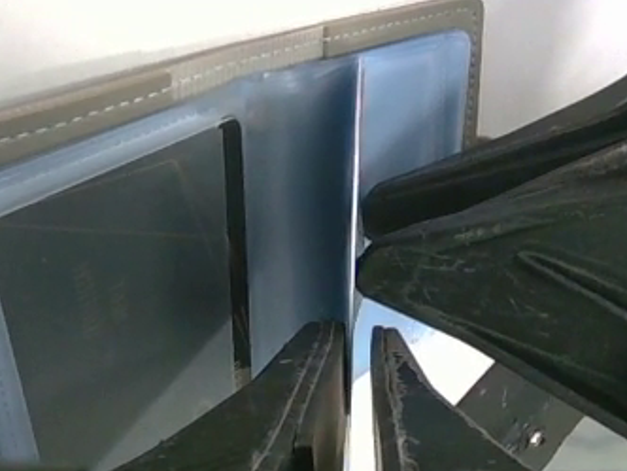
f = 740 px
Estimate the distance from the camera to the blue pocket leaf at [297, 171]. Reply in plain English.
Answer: Estimated at 16.2 cm.
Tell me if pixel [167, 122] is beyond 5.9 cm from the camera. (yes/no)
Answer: yes
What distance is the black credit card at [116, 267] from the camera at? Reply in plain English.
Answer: That's 13.7 cm.
